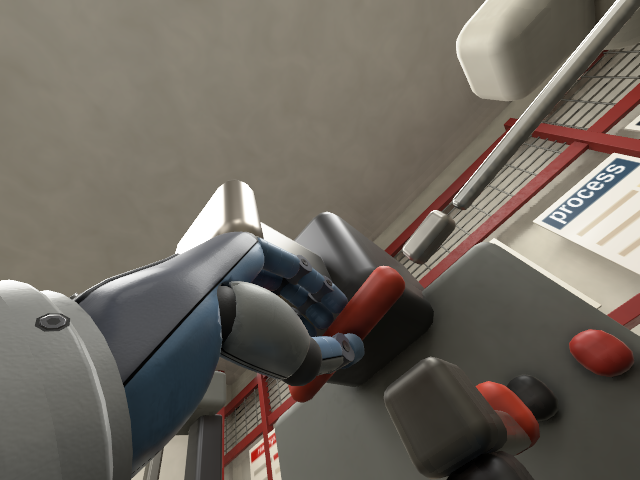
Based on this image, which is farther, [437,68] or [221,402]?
[437,68]

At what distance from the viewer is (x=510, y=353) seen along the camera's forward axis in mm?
375

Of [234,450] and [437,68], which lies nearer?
[437,68]

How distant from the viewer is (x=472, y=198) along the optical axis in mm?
124

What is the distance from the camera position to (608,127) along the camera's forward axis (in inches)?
87.85

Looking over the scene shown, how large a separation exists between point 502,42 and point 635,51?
11.514ft

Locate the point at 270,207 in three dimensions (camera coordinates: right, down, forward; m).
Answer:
(-0.618, -0.406, 3.071)

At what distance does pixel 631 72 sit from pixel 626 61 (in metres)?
0.426

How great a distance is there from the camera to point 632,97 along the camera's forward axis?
219.7cm

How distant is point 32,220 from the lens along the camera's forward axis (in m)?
2.387

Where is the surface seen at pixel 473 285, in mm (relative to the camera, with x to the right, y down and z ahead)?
(283, 84, 453)

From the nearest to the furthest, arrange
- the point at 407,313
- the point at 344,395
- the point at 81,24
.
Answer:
the point at 407,313, the point at 344,395, the point at 81,24

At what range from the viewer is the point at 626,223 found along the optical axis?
6.053 ft

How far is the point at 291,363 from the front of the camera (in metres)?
0.085

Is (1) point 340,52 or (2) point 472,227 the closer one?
(1) point 340,52

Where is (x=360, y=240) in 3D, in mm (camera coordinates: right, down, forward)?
(80, 1, 484)

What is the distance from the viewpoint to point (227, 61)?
2180 mm

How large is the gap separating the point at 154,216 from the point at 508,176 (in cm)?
393.1

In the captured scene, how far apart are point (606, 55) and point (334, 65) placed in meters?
2.841

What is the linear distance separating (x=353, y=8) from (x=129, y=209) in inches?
116.10

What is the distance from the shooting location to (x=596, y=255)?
6.787 ft

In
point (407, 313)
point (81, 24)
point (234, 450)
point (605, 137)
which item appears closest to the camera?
point (407, 313)

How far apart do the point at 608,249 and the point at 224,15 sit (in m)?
3.523
